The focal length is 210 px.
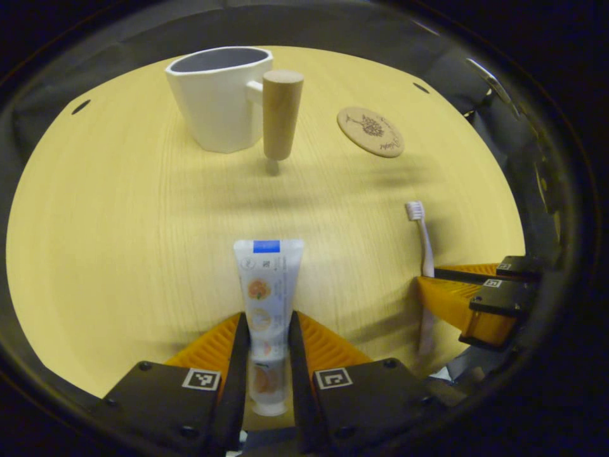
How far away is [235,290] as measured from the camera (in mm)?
133

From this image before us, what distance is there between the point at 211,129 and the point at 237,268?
0.124 meters

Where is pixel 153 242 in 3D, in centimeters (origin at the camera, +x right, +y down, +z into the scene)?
(-11.6, 1.2, 12.6)

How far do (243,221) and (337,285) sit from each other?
0.092 m

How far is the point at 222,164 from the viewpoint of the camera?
15.8 centimetres

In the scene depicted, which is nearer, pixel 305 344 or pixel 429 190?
pixel 305 344

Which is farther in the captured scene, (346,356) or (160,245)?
(160,245)

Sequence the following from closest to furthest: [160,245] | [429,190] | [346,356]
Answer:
[346,356] → [160,245] → [429,190]

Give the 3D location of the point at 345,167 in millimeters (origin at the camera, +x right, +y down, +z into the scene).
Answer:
(41, -66, 186)

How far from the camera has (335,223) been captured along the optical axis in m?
0.166

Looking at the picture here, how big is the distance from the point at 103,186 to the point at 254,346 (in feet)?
0.715

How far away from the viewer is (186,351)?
7.5 centimetres

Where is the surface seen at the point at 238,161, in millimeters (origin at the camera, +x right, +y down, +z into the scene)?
(-55, -68, 163)

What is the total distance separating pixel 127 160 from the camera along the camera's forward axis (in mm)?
136

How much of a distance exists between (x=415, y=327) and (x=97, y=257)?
31.4 cm

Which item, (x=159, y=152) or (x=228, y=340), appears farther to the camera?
(x=159, y=152)

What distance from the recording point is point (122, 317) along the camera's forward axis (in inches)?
3.93

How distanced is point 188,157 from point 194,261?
10.9 centimetres

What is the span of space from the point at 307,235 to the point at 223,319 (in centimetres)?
9.7

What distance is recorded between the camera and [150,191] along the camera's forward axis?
0.136m

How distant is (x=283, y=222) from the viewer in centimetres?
15.6

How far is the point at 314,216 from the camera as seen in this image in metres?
0.163

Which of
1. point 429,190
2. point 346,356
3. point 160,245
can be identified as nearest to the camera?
point 346,356
